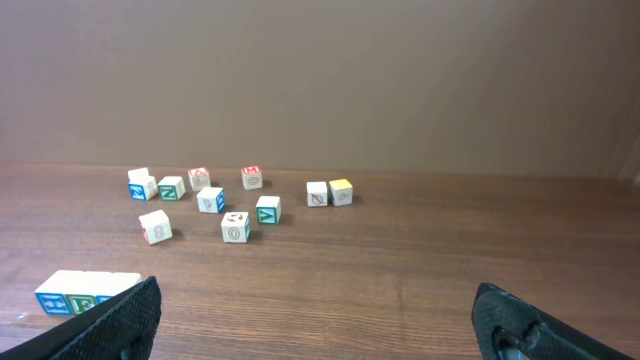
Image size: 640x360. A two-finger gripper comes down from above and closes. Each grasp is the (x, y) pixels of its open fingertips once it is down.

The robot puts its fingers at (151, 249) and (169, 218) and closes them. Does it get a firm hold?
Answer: Yes

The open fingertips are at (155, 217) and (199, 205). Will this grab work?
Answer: No

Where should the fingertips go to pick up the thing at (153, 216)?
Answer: [[131, 238], [182, 225]]

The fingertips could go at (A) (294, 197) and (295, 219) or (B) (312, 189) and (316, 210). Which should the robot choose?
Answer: B

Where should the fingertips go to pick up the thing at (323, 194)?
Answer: [[304, 190], [322, 209]]

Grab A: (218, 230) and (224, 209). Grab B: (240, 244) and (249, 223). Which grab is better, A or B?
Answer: B

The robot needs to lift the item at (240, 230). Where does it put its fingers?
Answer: [[207, 233], [265, 235]]

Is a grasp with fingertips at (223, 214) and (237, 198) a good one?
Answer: No

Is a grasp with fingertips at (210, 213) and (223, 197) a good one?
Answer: Yes

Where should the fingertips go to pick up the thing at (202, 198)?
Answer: [[193, 205], [230, 205]]

